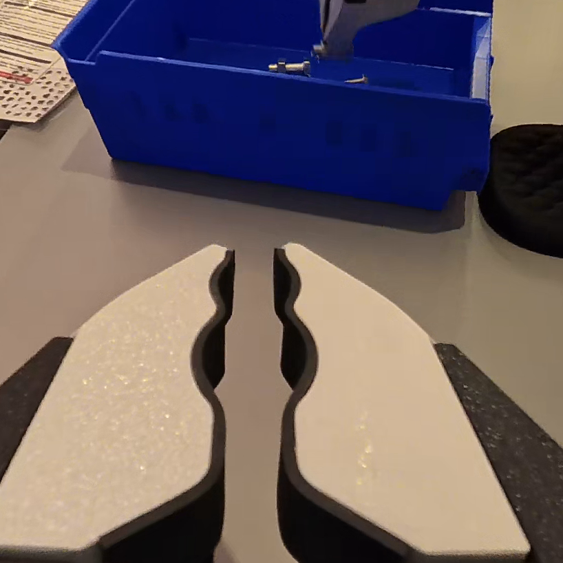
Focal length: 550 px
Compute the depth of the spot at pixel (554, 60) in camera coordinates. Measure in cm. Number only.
53.1
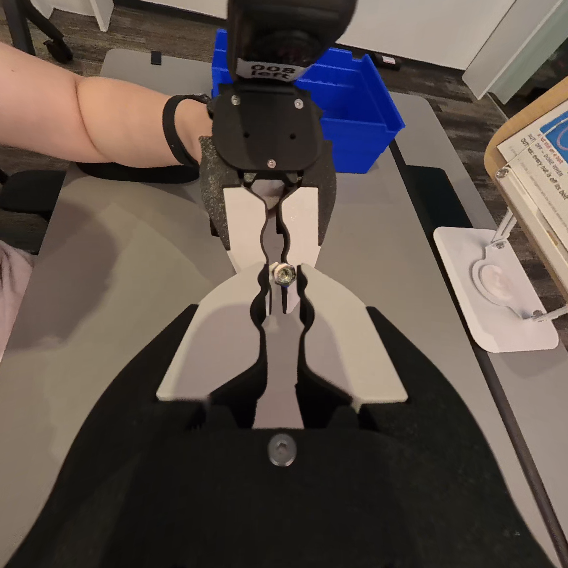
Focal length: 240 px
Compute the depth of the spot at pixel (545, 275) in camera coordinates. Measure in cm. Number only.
151.7
